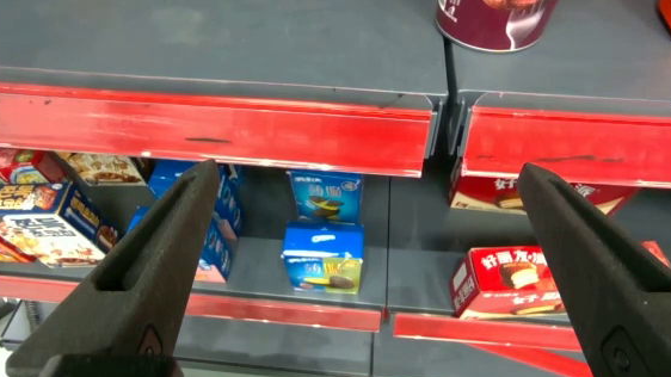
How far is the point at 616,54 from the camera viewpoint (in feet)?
0.721

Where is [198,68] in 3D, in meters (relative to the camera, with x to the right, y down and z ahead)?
(-0.080, -0.070, 0.228)

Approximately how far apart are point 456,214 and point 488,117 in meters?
0.443

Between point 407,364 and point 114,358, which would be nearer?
point 114,358

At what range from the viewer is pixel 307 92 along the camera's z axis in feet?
0.715

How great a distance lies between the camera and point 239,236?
0.622 m

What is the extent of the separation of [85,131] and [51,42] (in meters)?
0.063

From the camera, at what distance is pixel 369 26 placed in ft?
0.799

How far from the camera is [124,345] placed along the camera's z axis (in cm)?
7.0

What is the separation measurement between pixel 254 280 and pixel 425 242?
267 millimetres

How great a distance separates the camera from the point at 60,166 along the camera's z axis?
2.192 feet

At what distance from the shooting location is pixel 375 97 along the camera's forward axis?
0.702 feet

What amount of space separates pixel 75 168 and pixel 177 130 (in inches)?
22.42

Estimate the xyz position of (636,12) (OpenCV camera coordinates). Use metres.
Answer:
(0.191, -0.111, 0.239)

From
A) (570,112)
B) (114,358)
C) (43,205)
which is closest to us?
(114,358)

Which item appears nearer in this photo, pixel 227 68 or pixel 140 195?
pixel 227 68

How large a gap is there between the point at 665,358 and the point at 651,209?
72.1 cm

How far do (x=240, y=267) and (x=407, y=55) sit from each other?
459 mm

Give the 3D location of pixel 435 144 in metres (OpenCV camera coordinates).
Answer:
(0.058, -0.025, 0.227)

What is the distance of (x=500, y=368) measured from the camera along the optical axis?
0.721 meters

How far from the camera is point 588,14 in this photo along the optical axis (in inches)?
9.43

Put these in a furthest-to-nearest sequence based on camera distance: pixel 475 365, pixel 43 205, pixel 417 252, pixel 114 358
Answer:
pixel 475 365 > pixel 417 252 > pixel 43 205 > pixel 114 358
